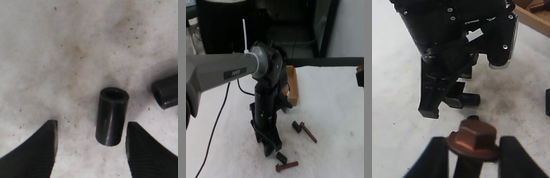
The distance between the lens and the spot at (x=439, y=141) is 0.110 m.
In camera coordinates, the spot at (x=397, y=105) has a depth of 0.515 m.
Of the spot at (x=446, y=146) and the spot at (x=465, y=6), the one nearer the lens is the spot at (x=446, y=146).
The camera sees the spot at (x=510, y=86) at a depth of 0.455 m.
From where the picture was taken, the spot at (x=529, y=121) is about 0.422 m away.
The distance from the camera to the spot at (x=466, y=98) is 0.454 m.
In the real scene, the spot at (x=397, y=105) and the spot at (x=529, y=121) are separated by 0.218 m, point to point.
